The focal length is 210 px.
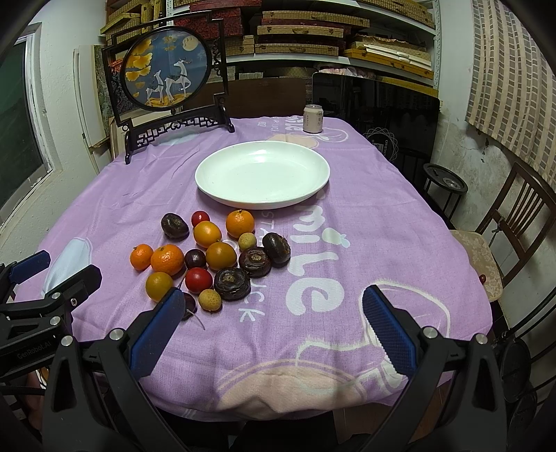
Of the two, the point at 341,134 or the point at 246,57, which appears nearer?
the point at 341,134

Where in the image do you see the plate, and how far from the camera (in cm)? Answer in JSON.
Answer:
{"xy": [262, 174], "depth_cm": 42.2}

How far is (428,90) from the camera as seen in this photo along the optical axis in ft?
3.278

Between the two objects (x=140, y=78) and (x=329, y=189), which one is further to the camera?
(x=140, y=78)

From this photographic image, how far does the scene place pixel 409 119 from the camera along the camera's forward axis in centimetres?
111.8

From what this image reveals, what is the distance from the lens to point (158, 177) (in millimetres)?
445

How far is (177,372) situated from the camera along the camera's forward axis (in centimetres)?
15.4

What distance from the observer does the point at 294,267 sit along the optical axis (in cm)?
26.2

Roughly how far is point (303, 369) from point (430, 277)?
0.202 m

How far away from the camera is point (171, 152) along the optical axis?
0.568 meters

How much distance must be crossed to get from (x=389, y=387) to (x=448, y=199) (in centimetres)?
150.3

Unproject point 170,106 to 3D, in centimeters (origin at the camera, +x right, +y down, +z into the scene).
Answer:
(-35.1, -40.1, 57.0)

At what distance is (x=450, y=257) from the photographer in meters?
0.243

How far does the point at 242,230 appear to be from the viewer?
0.287 m

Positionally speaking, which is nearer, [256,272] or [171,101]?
[256,272]

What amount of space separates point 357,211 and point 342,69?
129.7cm

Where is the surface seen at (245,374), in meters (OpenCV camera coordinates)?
(-0.027, 0.134, 0.160)

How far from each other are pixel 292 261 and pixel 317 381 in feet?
0.495
